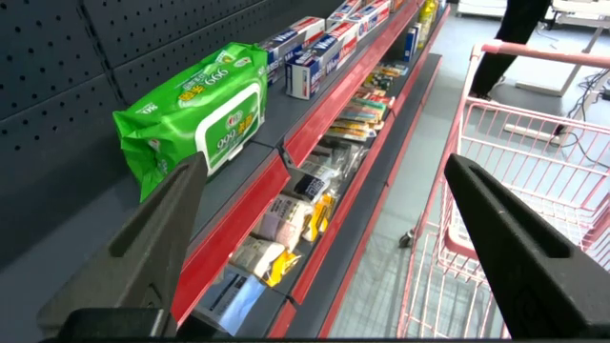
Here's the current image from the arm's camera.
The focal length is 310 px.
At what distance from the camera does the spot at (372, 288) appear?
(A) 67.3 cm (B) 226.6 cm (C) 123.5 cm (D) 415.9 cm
C

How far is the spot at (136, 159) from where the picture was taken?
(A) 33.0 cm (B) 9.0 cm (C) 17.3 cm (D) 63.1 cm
A

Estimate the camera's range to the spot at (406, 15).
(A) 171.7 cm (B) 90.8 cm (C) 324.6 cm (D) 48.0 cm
B

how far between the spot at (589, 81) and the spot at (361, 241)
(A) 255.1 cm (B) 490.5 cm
A

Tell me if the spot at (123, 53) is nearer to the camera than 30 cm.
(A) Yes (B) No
B

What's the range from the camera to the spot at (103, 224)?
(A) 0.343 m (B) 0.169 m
A

